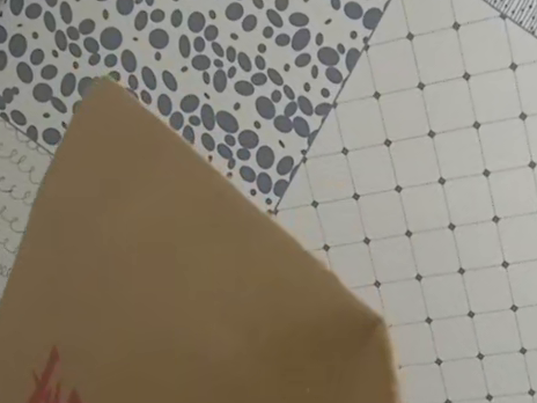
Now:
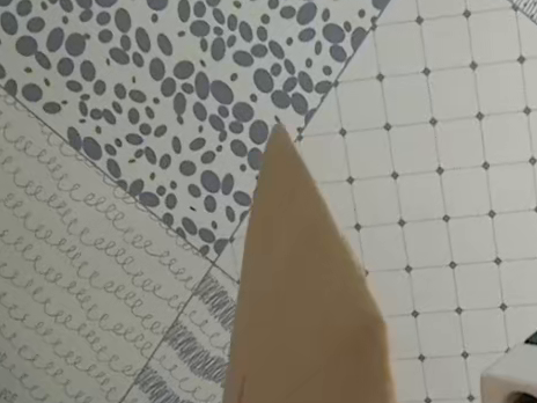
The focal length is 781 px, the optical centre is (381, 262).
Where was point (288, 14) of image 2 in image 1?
[283, 41]
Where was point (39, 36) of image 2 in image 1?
[53, 82]
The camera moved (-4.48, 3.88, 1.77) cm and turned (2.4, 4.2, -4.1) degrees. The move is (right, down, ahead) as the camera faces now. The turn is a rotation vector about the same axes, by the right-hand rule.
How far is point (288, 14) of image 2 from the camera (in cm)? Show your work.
In image 1: (283, 41)
Lens distortion: small, but non-square pixels can throw off triangulation
Depth: about 68.1 cm
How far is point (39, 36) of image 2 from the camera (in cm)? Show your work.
In image 1: (53, 82)
Lens distortion: small, but non-square pixels can throw off triangulation
Depth: about 72.0 cm
